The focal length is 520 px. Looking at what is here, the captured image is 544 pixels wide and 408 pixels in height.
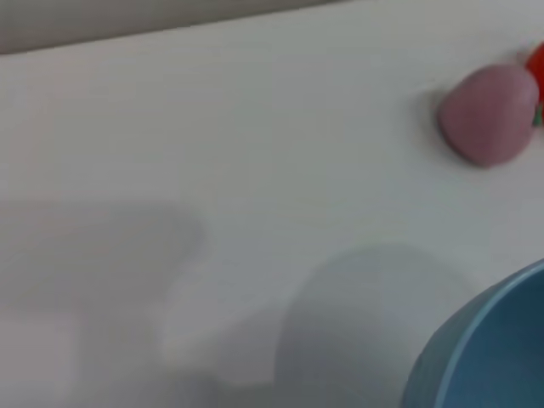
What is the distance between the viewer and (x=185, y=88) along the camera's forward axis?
305mm

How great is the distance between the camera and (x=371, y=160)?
0.323m

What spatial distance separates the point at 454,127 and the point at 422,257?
95 millimetres

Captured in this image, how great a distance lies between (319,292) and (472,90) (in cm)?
16.6

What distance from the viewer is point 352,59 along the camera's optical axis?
0.360 meters

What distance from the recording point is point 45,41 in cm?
30.8

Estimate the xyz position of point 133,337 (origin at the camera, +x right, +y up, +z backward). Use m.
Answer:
(-0.059, -0.058, -0.232)

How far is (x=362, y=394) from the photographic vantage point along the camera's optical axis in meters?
0.252

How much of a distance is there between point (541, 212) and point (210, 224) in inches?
8.87

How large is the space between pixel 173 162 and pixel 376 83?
0.158m

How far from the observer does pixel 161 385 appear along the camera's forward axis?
22.7 cm

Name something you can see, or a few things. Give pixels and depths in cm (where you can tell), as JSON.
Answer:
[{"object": "table", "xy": [213, 127], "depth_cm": 29.8}, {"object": "blue bowl", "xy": [489, 348]}, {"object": "red fruit", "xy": [535, 64], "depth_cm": 39.2}, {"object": "pink fruit", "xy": [489, 115], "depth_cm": 32.2}]

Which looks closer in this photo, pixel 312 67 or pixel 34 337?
pixel 34 337

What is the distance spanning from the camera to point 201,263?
25.7 centimetres

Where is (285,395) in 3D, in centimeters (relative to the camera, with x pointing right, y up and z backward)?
(0.9, -8.8, -24.1)

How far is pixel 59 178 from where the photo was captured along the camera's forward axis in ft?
0.840

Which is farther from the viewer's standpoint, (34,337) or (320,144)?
(320,144)
